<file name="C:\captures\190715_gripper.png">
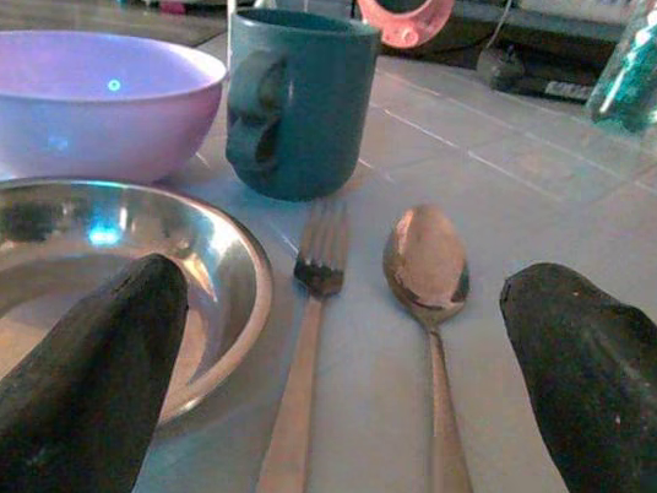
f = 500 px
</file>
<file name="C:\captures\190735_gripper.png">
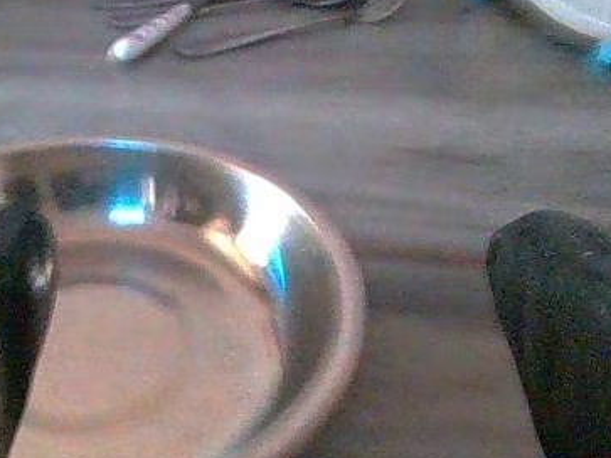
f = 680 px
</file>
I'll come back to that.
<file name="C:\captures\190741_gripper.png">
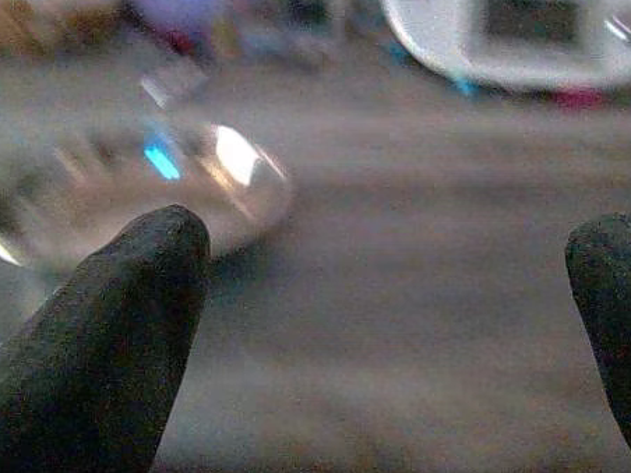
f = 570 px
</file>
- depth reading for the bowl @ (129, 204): 29.6 cm
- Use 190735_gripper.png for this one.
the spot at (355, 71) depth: 36.5 cm
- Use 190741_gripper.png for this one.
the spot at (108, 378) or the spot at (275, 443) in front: the spot at (108, 378)
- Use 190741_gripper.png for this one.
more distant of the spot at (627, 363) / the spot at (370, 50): the spot at (370, 50)
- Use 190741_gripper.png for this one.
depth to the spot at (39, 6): 52.5 cm
